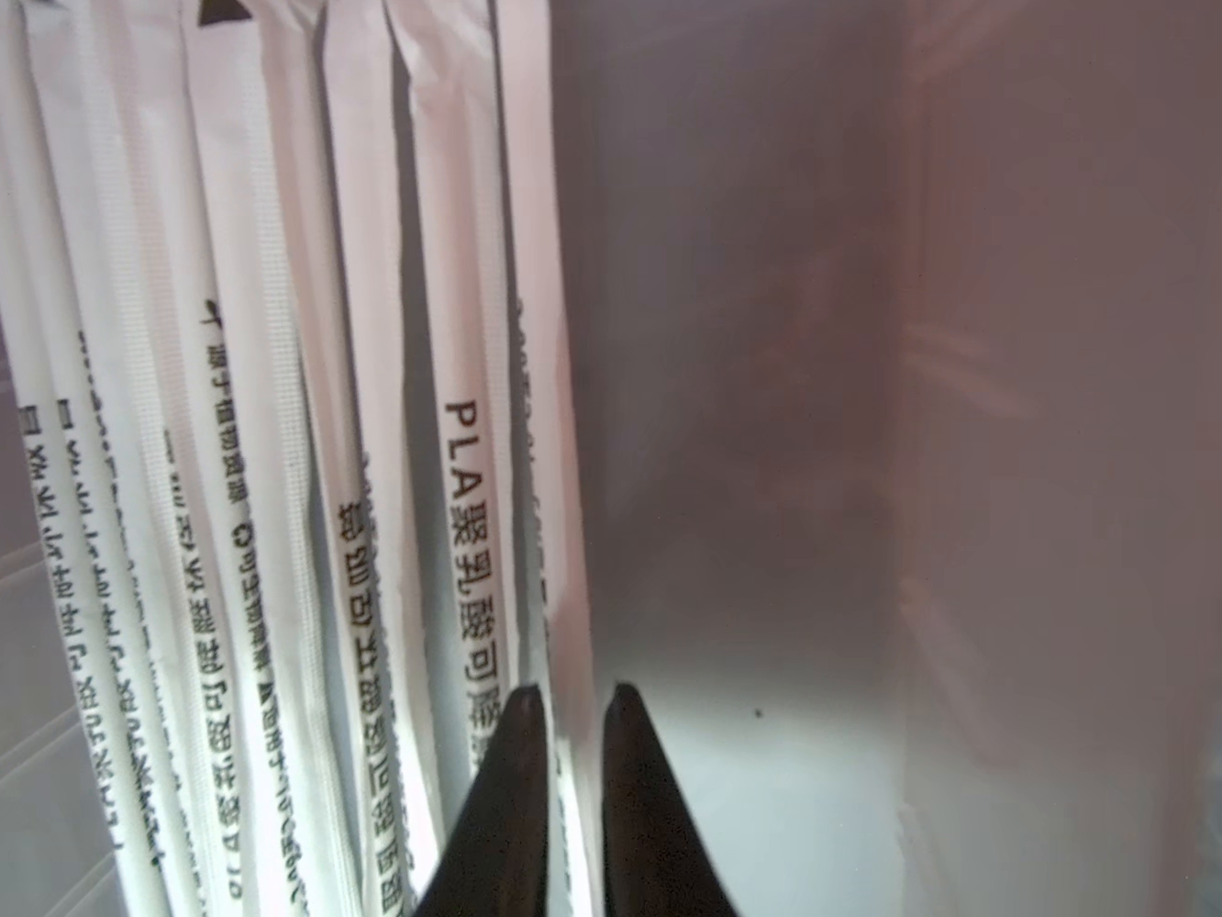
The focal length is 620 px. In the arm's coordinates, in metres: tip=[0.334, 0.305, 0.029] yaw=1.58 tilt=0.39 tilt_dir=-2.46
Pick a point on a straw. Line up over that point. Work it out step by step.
Straw: pixel (527, 216)
Spot straight below the gripper: (578, 708)
Error right in the picture ≈ -0.010 m
Error up in the picture ≈ 0.073 m
Picture right, in the arm's axes = (cos(yaw), sin(yaw)) = (cos(1.58), sin(1.58)) = (-0.009, 1.000)
Picture up, in the arm's axes = (-sin(yaw), cos(yaw)) = (-1.000, -0.009)
Move = error right × picture right + error up × picture up = -0.010 × (-0.009, 1.000) + 0.073 × (-1.000, -0.009) = (-0.073, -0.011) m
New position = tip + move = (0.334, 0.305) + (-0.073, -0.011) = (0.261, 0.294) m
Length of the move = √((-0.073)² + (-0.011)²) = 0.074 m
Already lined up (within 0.02 m)? 0.074 ≥ 0.02, so no
